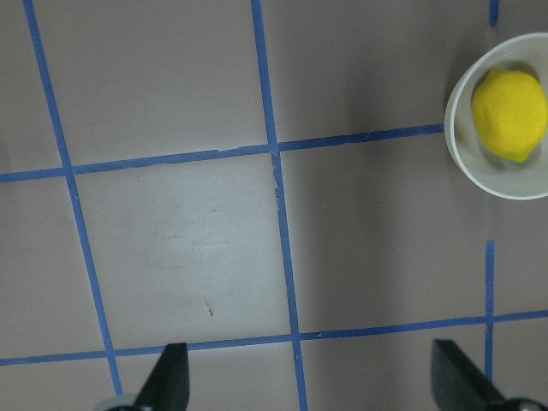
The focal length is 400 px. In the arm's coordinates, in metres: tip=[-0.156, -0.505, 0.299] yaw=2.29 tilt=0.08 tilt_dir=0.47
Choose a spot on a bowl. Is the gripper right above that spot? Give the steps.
Bowl: at (505, 179)
Going straight down, the gripper lands at: (293, 205)
Gap right in the picture ≈ 0.223 m
Gap up in the picture ≈ 0.030 m
Picture right, in the arm's axes = (cos(yaw), sin(yaw)) = (cos(2.29), sin(2.29)) = (-0.659, 0.752)
Picture up, in the arm's axes = (-sin(yaw), cos(yaw)) = (-0.752, -0.659)
Move = gap right * picture right + gap up * picture up = 0.223 * (-0.659, 0.752) + 0.030 * (-0.752, -0.659) = (-0.170, 0.148) m
Goal = tip + move = (-0.156, -0.505) + (-0.170, 0.148) = (-0.326, -0.357) m
Length of the move = sqrt((-0.170)^2 + 0.148^2) = 0.225 m
Lined up (within 0.02 m)? 0.225 >= 0.02, so no
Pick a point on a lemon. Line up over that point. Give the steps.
Lemon: at (509, 102)
Going straight down, the gripper lands at: (293, 205)
Gap right in the picture ≈ 0.205 m
Gap up in the picture ≈ 0.108 m
Picture right, in the arm's axes = (cos(yaw), sin(yaw)) = (cos(2.29), sin(2.29)) = (-0.659, 0.752)
Picture up, in the arm's axes = (-sin(yaw), cos(yaw)) = (-0.752, -0.659)
Move = gap right * picture right + gap up * picture up = 0.205 * (-0.659, 0.752) + 0.108 * (-0.752, -0.659) = (-0.216, 0.083) m
Goal = tip + move = (-0.156, -0.505) + (-0.216, 0.083) = (-0.372, -0.422) m
Length of the move = sqrt((-0.216)^2 + 0.083^2) = 0.231 m
Lined up before moving (within 0.02 m)? 0.231 >= 0.02, so no
